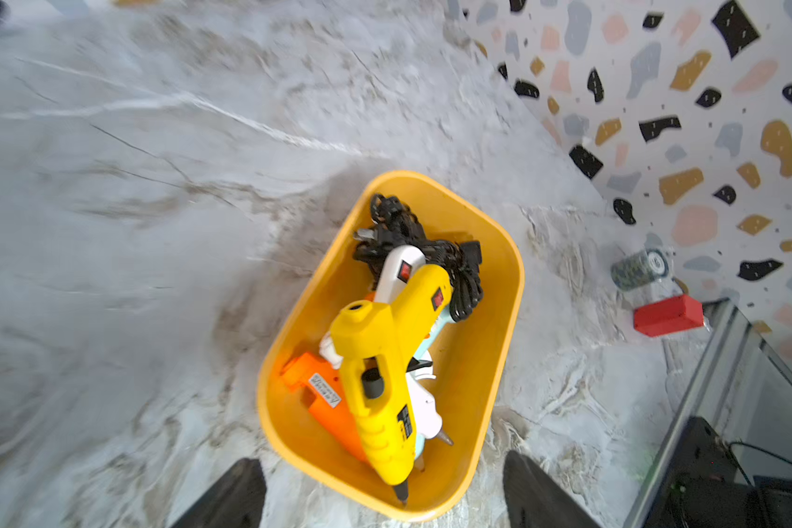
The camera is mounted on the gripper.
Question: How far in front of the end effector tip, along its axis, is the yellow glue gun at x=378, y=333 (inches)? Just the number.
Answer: 3.1

